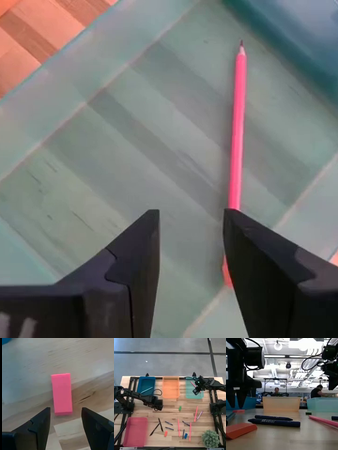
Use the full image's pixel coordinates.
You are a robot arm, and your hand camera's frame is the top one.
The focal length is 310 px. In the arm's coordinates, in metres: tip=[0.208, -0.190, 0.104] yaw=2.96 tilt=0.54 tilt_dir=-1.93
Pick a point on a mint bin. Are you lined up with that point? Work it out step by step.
Mint bin: at (1, 161)
Going straight down, the gripper lands at: (165, 220)
Offset right in the picture ≈ -0.116 m
Offset up in the picture ≈ 0.041 m
Picture right, in the arm's axes = (cos(yaw), sin(yaw)) = (cos(2.96), sin(2.96)) = (-0.984, 0.181)
Picture up, in the arm's axes = (-sin(yaw), cos(yaw)) = (-0.181, -0.984)
Move = offset right × picture right + offset up × picture up = -0.116 × (-0.984, 0.181) + 0.041 × (-0.181, -0.984) = (0.107, -0.061) m
Goal = tip + move = (0.208, -0.190) + (0.107, -0.061) = (0.315, -0.251) m
Distance to move = √(0.107² + (-0.061)²) = 0.123 m
Lined up (within 0.02 m)? 0.123 ≥ 0.02, so no
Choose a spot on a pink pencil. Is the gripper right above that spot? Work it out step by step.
Pink pencil: at (237, 132)
Going straight down, the gripper lands at: (165, 220)
Offset right in the picture ≈ 0.056 m
Offset up in the picture ≈ 0.068 m
Picture right, in the arm's axes = (cos(yaw), sin(yaw)) = (cos(2.96), sin(2.96)) = (-0.984, 0.181)
Picture up, in the arm's axes = (-sin(yaw), cos(yaw)) = (-0.181, -0.984)
Move = offset right × picture right + offset up × picture up = 0.056 × (-0.984, 0.181) + 0.068 × (-0.181, -0.984) = (-0.067, -0.057) m
Goal = tip + move = (0.208, -0.190) + (-0.067, -0.057) = (0.141, -0.247) m
Distance to move = √((-0.067)² + (-0.057)²) = 0.088 m
Lined up (within 0.02 m)? 0.088 ≥ 0.02, so no
